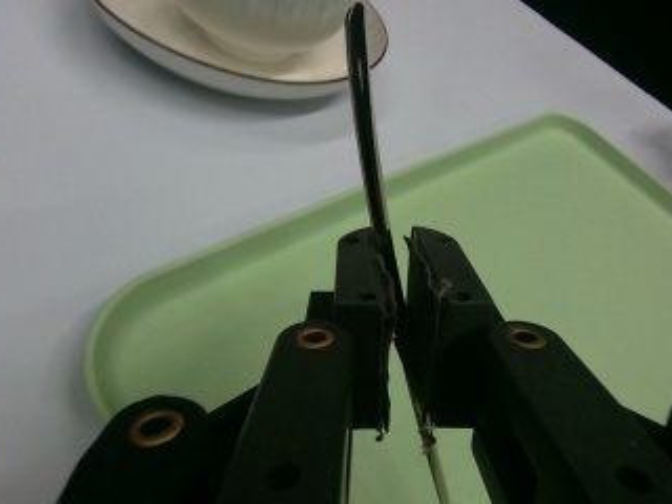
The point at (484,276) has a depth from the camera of 0.230 metres.
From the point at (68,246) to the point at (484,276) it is 0.186 metres.
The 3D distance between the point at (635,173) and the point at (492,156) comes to 0.130 metres.
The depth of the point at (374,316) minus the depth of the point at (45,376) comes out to -0.067 metres.
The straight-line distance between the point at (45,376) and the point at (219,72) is 0.154 metres.
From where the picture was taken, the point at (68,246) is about 0.175 metres away.
